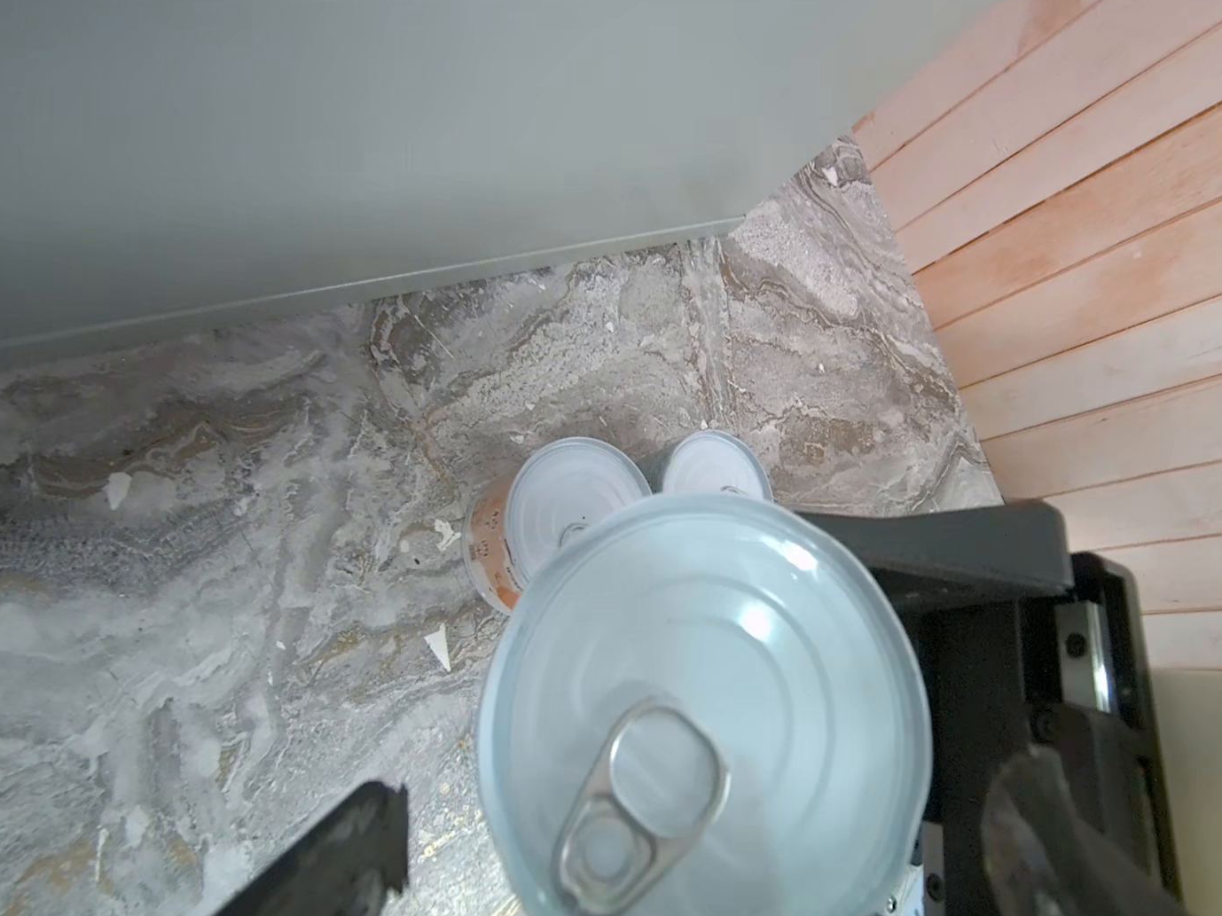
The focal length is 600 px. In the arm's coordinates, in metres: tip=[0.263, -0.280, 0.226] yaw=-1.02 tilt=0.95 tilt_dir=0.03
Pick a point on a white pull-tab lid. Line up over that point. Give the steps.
White pull-tab lid: pixel (702, 739)
Where the gripper would land: (683, 811)
Gap right in the image ≈ 0.003 m
Gap up in the image ≈ 0.009 m
Image right, in the arm's axes = (cos(yaw), sin(yaw)) = (cos(-1.02), sin(-1.02)) = (0.523, -0.852)
Image up, in the arm's axes = (-sin(yaw), cos(yaw)) = (0.852, 0.523)
Move = gap right × image right + gap up × image up = 0.003 × (0.523, -0.852) + 0.009 × (0.852, 0.523) = (0.009, 0.002) m
Target = tip + move = (0.263, -0.280) + (0.009, 0.002) = (0.272, -0.278) m
Length of the move = √(0.009² + 0.002²) = 0.009 m
Lined up before the move (within 0.02 m)? 0.009 < 0.02, so yes
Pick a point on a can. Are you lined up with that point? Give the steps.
Can: pixel (708, 461)
Where the gripper would land: (683, 811)
Gap right in the image ≈ 0.123 m
Gap up in the image ≈ 0.119 m
Image right, in the arm's axes = (cos(yaw), sin(yaw)) = (cos(-1.02), sin(-1.02)) = (0.523, -0.852)
Image up, in the arm's axes = (-sin(yaw), cos(yaw)) = (0.852, 0.523)
Move = gap right × image right + gap up × image up = 0.123 × (0.523, -0.852) + 0.119 × (0.852, 0.523) = (0.166, -0.043) m
Target = tip + move = (0.263, -0.280) + (0.166, -0.043) = (0.429, -0.323) m
Length of the move = √(0.166² + (-0.043)²) = 0.171 m
Lined up (within 0.02 m)? 0.171 ≥ 0.02, so no
